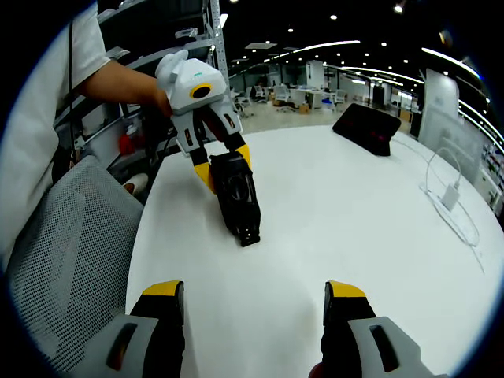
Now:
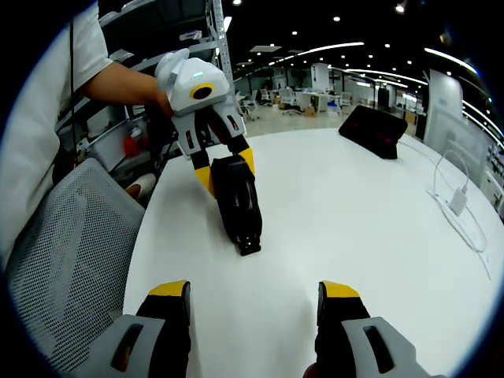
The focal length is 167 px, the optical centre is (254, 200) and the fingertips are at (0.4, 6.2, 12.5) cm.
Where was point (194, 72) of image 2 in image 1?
[193, 72]
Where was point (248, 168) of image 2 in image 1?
[246, 163]
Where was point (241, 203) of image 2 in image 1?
[241, 197]
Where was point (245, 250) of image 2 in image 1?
[245, 240]
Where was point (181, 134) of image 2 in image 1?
[180, 132]
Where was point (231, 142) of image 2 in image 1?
[227, 140]
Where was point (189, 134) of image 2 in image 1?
[188, 132]
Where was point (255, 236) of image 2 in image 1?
[254, 228]
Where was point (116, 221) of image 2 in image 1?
[115, 218]
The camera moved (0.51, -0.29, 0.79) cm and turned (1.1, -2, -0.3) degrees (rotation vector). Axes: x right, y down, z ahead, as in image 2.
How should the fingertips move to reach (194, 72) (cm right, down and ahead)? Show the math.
In image 1: (193, 72)
Lens distortion: too large to triangulate
Depth by eye ≈ 13.6 cm
Right of the camera ≈ -6.8 cm
Down from the camera ≈ -14.4 cm
Offset = (right, down, depth) - fingertips = (-6.8, -14.4, 13.6) - (0.4, 6.2, 12.5) = (-7.2, -20.6, 1.1) cm
Would closing now pinch that exact spot? no
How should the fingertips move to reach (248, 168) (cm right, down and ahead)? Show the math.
In image 1: (246, 163)
Lens distortion: small
Corrected for the turn = (246, 163) rotated by (-1.1, 2, 0.3) degrees = (252, 166)
Shift in x = 252 - 248 = 4 px, too small to triangulate
Depth by eye ≈ 18.4 cm
Right of the camera = (x - centre x) × depth / focal length = (248 - 254) × 18.4 / 167 = -0.7 cm
Down from the camera = (y - centre y) × depth / focal length = (168 - 200) × 18.4 / 167 = -3.5 cm
Offset = (right, down, depth) - fingertips = (-0.7, -3.5, 18.4) - (0.4, 6.2, 12.5) = (-1.1, -9.7, 5.9) cm
Would closing now pinch that exact spot? no
